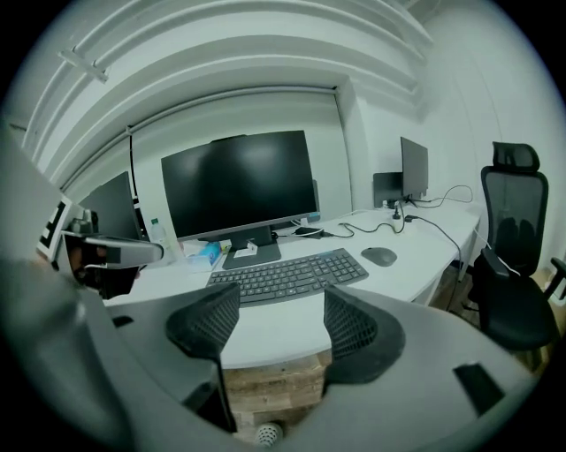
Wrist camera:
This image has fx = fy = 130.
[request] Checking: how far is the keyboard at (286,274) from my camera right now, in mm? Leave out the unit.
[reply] 332
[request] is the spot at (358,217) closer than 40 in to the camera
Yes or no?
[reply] yes
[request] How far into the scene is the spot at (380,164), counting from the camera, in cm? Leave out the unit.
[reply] 79.6
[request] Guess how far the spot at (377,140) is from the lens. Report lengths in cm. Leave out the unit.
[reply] 75.9
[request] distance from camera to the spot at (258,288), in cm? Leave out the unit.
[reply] 29.8
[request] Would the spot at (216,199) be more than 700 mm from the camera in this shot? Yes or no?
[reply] no
